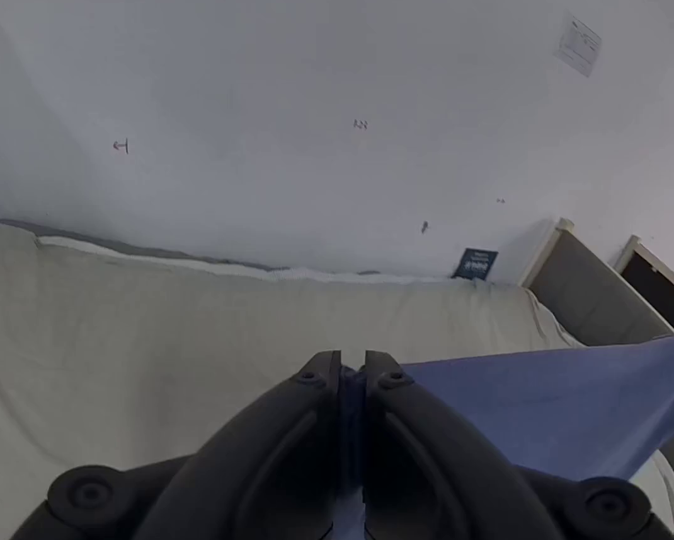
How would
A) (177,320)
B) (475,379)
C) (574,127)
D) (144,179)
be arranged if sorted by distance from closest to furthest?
(475,379) < (177,320) < (144,179) < (574,127)

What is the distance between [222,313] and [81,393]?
386mm

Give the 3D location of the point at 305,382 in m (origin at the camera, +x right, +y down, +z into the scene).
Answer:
(-0.009, 0.031, 0.097)

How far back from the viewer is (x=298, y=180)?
0.98m

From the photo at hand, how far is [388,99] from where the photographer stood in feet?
2.92

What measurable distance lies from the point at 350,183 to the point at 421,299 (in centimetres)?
43.9

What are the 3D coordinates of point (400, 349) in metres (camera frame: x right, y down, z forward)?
(0.165, 0.215, 0.931)

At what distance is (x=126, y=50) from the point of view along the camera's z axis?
668mm

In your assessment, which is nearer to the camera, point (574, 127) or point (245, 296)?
point (245, 296)

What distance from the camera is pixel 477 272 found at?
54.65 inches

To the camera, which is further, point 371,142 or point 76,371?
point 371,142

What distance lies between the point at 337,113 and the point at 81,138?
72.0cm

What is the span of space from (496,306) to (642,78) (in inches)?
46.31

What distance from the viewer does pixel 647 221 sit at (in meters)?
1.56

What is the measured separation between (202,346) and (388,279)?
25.65 inches

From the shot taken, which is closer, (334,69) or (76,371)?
(76,371)

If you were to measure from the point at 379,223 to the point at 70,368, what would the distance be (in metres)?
0.94

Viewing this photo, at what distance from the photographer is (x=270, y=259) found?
3.712 feet

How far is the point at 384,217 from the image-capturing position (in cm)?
112.6

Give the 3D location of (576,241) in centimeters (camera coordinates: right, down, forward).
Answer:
(91.9, -7.7, 117.1)

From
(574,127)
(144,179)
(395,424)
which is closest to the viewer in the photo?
(395,424)

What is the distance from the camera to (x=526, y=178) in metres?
1.16

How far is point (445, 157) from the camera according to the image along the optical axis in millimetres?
1036
